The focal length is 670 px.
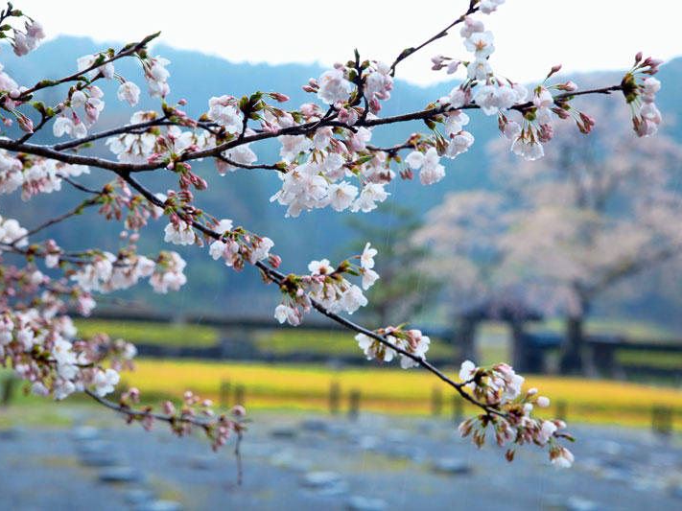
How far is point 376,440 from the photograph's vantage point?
8713 mm

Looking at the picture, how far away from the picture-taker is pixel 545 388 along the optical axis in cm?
1360

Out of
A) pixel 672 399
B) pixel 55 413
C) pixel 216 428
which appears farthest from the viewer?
pixel 672 399

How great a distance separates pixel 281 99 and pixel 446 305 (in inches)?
634

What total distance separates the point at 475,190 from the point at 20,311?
58.2 feet

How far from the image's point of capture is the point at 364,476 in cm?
658

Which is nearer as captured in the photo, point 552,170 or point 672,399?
point 672,399

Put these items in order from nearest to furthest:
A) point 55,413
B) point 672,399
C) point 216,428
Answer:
point 216,428, point 55,413, point 672,399

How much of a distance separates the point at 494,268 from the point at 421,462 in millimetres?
10227

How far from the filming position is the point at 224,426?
1635mm

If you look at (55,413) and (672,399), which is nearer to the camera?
(55,413)

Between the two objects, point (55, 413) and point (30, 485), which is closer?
point (30, 485)

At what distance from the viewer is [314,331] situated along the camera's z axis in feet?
52.8

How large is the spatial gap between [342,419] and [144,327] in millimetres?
6161

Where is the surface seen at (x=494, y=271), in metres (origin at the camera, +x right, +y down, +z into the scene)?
(3.88, 0.41, 16.90)

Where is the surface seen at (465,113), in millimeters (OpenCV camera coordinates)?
(196, -224, 1052)

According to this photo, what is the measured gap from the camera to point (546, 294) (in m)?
16.0

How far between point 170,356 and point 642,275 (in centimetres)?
1149

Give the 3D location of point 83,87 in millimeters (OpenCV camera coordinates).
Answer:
(-435, -284, 1117)

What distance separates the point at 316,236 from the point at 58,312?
18962mm

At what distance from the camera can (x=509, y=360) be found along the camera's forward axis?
15.3 meters

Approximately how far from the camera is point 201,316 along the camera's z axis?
51.7 ft

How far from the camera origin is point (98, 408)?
1069 centimetres
